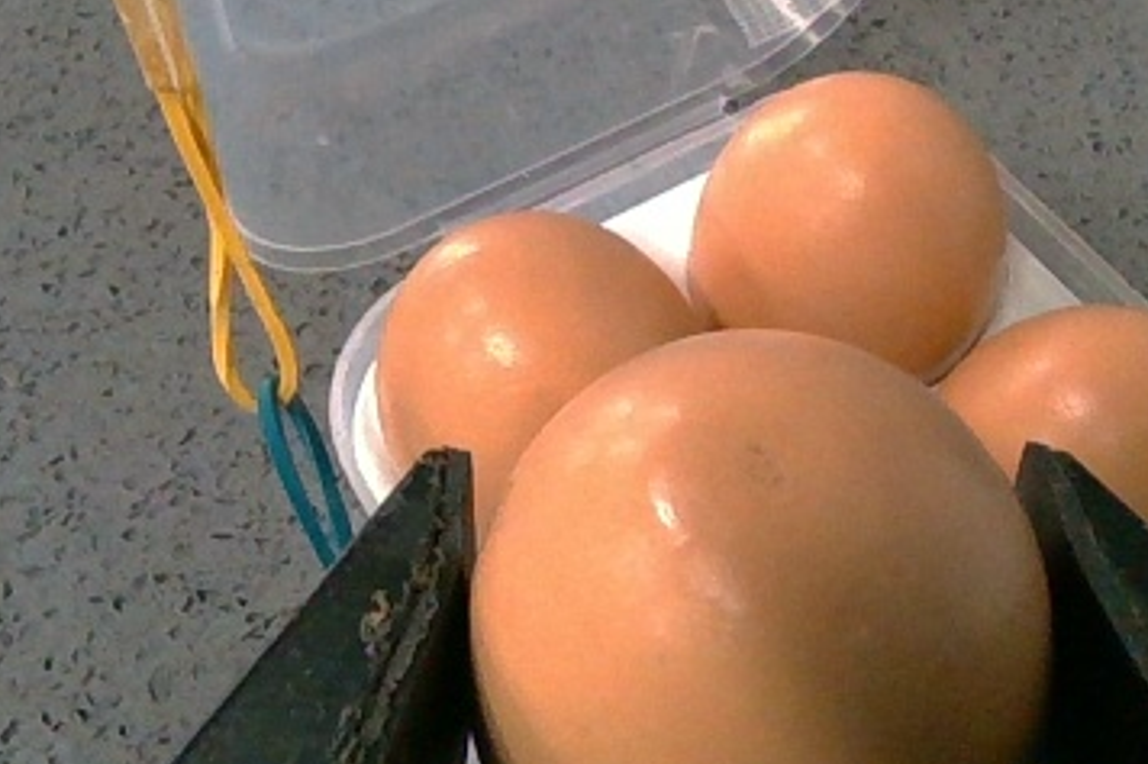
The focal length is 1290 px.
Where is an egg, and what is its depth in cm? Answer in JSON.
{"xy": [762, 581], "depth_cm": 7.5}
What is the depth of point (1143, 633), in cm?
7.7
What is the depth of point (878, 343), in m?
0.160
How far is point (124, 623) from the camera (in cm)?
18.0
